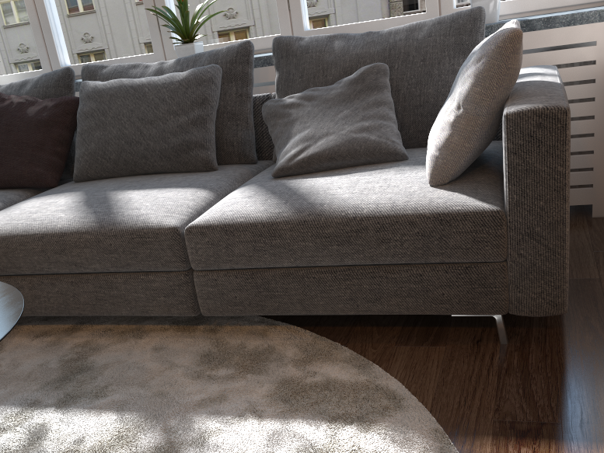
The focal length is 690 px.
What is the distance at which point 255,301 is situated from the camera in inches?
82.9

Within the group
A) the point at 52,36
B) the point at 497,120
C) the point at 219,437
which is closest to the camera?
the point at 219,437

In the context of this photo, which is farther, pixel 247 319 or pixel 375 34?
pixel 375 34

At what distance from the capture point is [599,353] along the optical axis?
1821 millimetres

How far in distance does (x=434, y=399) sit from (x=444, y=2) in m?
2.03

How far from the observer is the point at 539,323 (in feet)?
6.68

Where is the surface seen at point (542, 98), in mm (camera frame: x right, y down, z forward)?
(625, -329, 1841)

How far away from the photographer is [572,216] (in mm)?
2971

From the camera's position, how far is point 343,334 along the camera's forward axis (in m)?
2.15

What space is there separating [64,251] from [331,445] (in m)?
1.18

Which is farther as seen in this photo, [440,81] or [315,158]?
[440,81]

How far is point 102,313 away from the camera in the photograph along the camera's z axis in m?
2.30

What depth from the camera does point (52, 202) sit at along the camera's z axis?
2.58m

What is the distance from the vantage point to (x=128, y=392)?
6.38 ft

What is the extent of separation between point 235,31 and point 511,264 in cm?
6008

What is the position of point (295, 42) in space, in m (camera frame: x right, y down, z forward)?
(-0.03, -0.72, 2.80)

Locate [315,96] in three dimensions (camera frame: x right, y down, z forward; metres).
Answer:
(0.05, -0.47, 2.60)

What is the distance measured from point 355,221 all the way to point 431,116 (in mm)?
790

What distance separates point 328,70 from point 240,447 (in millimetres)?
1587

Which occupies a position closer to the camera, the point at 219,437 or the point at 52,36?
the point at 219,437

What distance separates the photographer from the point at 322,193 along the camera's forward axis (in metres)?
2.13

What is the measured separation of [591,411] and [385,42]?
63.2 inches

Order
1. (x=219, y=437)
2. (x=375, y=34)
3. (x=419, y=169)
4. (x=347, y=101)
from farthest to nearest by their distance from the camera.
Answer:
(x=375, y=34), (x=347, y=101), (x=419, y=169), (x=219, y=437)
